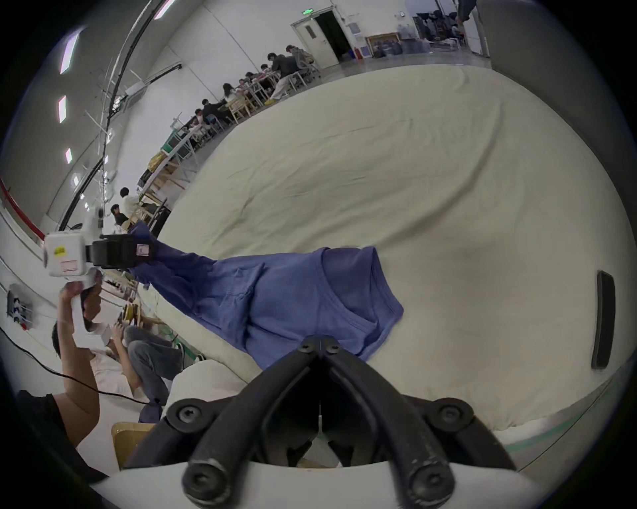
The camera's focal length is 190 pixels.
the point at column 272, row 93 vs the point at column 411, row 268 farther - the point at column 272, row 93
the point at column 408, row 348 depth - 0.181 meters
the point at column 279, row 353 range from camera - 0.195 meters
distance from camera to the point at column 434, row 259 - 0.211 meters
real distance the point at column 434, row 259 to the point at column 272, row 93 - 6.107 meters
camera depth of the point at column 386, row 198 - 0.285 meters
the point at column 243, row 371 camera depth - 0.264 meters
